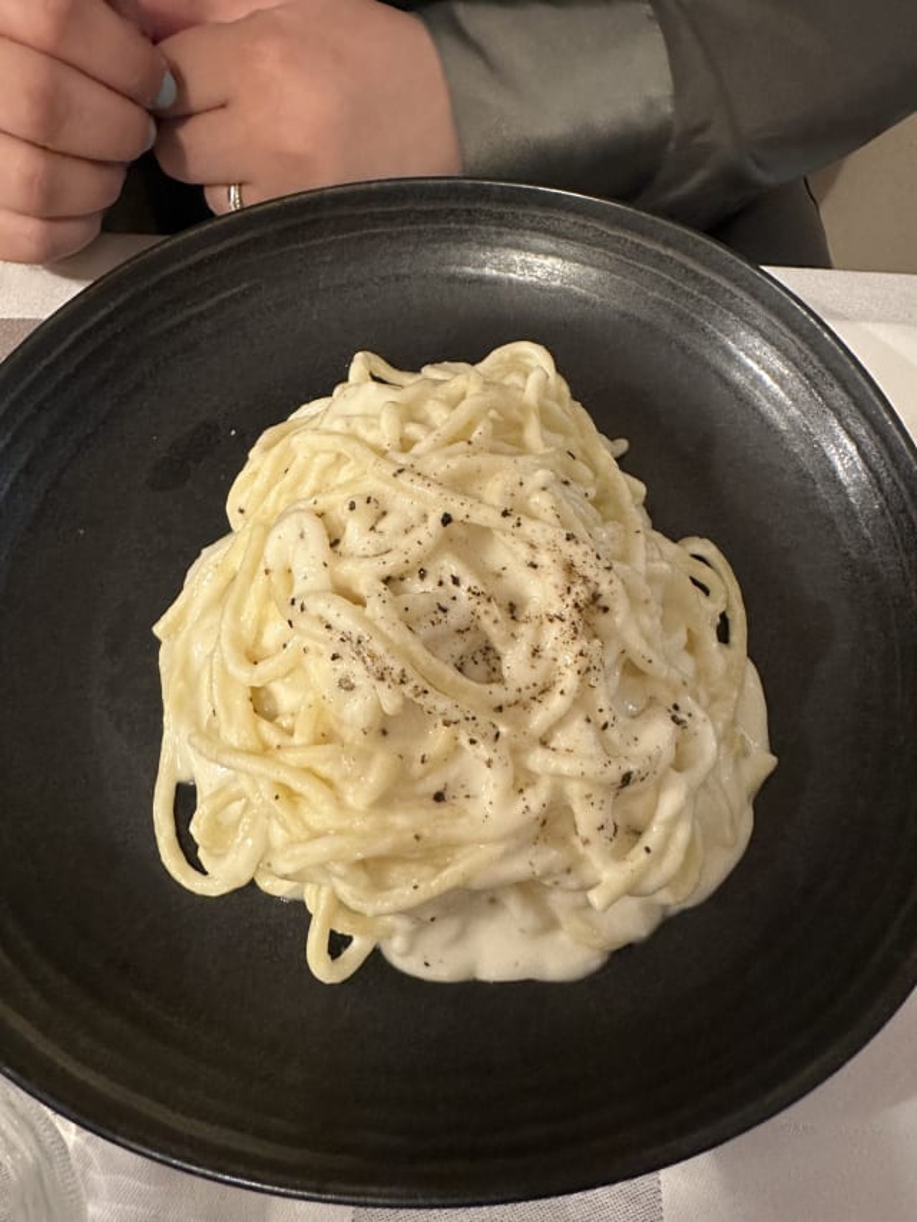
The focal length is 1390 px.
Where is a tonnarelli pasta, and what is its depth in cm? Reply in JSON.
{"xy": [456, 682], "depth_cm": 34.5}
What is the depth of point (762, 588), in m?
0.395
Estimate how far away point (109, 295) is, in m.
0.408
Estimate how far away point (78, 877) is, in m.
0.361
